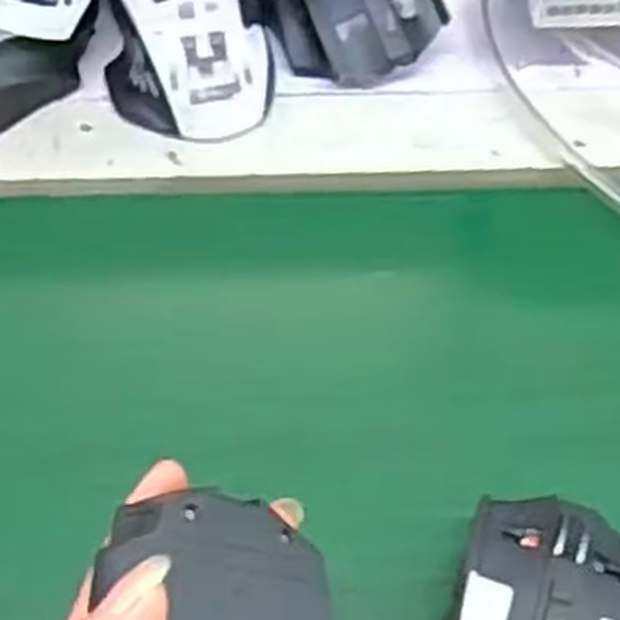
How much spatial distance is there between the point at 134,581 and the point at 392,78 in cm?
31.8

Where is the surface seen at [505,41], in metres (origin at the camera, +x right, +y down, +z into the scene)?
(0.091, -0.125, 0.521)

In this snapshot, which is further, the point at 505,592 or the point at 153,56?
the point at 153,56

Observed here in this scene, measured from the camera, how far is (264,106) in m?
0.485

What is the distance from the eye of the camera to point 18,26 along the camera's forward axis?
18.19 inches

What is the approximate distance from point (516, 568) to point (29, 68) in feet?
0.967

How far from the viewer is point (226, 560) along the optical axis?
27.9cm

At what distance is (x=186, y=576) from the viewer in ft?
0.884

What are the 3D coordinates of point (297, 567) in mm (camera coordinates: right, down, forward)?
(-4, 68, 294)

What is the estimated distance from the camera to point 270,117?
0.487m

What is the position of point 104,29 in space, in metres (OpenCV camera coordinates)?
(-0.097, -0.133, 0.518)

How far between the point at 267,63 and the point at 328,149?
0.049 meters

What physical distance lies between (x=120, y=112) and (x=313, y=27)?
0.094 metres

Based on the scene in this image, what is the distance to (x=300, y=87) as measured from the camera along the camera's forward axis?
0.502 metres

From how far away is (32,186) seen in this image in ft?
1.538

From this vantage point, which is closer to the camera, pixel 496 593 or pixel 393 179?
pixel 496 593

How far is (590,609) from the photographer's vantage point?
0.331 meters

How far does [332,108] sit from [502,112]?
0.244ft

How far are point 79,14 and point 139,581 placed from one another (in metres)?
0.309

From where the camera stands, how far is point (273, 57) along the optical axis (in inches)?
20.11
